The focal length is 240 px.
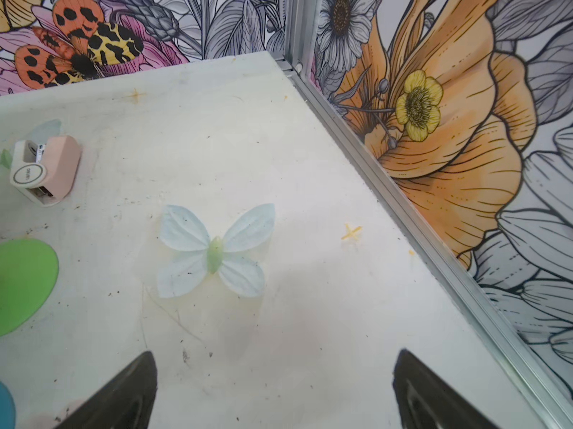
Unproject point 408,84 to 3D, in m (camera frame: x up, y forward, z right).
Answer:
(0.131, 0.275, 0.131)

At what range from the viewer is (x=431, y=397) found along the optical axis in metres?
0.070

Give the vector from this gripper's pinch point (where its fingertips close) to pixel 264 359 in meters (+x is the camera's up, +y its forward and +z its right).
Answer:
(-0.040, 0.072, -0.010)

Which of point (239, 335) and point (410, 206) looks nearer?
point (239, 335)

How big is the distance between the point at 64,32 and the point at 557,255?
54.5 cm

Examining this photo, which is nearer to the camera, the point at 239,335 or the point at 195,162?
the point at 239,335

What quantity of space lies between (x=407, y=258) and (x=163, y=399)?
8.34 inches

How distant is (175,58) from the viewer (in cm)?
36.4

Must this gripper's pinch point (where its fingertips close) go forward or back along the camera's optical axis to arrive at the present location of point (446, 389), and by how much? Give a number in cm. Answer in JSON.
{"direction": "back", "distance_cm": 2.1}

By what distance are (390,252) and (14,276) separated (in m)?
0.305

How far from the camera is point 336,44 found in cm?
36.1

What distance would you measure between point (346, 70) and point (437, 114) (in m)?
0.155

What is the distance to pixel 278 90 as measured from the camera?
334 millimetres

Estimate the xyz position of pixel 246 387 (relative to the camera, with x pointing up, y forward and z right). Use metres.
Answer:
(-0.108, 0.153, -0.027)

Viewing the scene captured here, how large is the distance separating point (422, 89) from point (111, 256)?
33.0cm

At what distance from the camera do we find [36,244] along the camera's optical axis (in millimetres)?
189

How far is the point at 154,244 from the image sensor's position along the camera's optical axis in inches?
7.87

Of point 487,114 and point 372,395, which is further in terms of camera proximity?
point 487,114

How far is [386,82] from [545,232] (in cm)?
20.7

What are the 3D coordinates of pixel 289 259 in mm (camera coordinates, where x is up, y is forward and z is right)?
(-37, 204, 2)

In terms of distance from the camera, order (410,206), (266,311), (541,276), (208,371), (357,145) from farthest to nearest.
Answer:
(357,145)
(410,206)
(541,276)
(266,311)
(208,371)

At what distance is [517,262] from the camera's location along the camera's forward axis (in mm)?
224

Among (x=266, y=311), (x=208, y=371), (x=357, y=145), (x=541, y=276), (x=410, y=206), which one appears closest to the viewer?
(x=208, y=371)

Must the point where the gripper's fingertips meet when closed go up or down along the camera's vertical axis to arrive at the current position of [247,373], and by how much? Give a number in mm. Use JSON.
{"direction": "down", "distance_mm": 46}

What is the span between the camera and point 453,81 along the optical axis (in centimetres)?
23.4

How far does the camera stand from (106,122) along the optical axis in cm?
27.5

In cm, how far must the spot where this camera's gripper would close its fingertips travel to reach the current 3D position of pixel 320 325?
9.5
